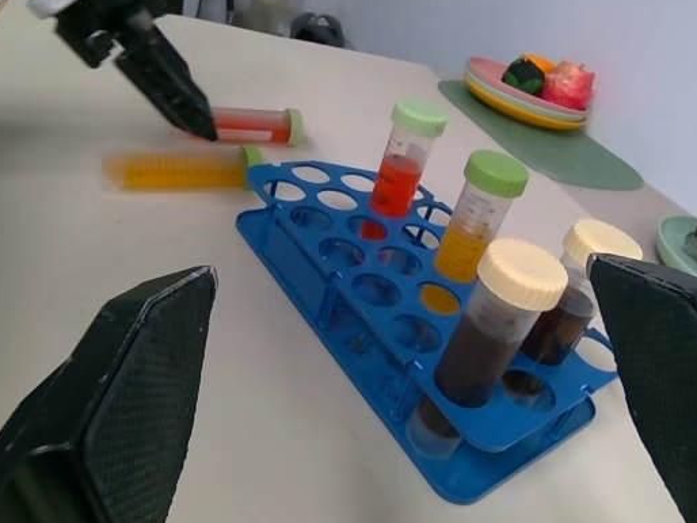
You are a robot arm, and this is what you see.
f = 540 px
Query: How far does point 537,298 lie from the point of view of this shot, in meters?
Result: 0.197 m
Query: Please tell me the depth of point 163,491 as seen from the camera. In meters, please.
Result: 0.075 m
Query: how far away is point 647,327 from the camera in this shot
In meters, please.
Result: 0.082 m
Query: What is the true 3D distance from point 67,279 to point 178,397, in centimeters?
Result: 25.0 cm
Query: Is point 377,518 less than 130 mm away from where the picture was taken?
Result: No
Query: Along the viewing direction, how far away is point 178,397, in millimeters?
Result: 81 mm
